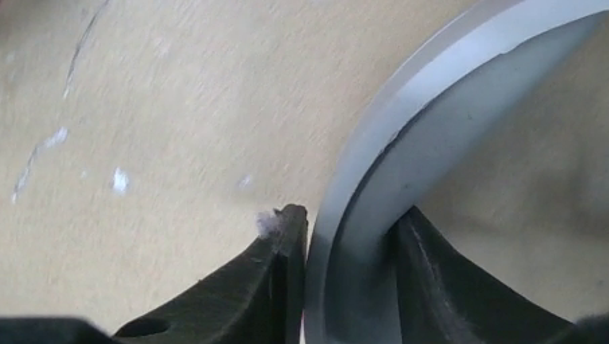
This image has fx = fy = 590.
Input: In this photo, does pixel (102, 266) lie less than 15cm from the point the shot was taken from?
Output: Nope
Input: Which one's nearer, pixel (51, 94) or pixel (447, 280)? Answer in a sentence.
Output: Looking at pixel (51, 94) and pixel (447, 280), the camera sits closer to pixel (447, 280).
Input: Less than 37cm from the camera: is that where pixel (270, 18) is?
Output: Yep
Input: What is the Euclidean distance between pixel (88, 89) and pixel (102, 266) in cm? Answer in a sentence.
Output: A string stretched from pixel (88, 89) to pixel (102, 266) would measure 5.8cm.
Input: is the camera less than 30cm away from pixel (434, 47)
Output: Yep
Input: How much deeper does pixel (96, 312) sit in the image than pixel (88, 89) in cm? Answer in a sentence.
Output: In this image, pixel (96, 312) is behind pixel (88, 89) by roughly 2.9cm.
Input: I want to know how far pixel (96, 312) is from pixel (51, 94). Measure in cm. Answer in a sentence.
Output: The estimated distance from pixel (51, 94) to pixel (96, 312) is 7.3cm.
